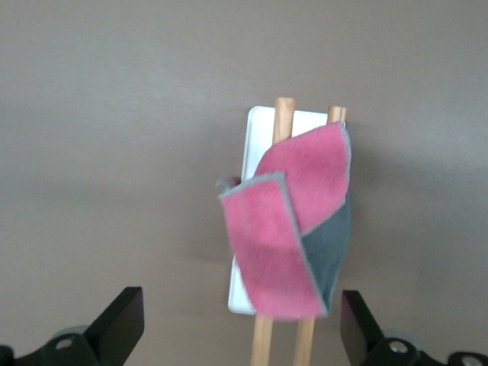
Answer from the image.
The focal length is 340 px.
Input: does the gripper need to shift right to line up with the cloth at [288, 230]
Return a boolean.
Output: True
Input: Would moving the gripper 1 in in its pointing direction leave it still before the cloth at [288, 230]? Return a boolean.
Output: True
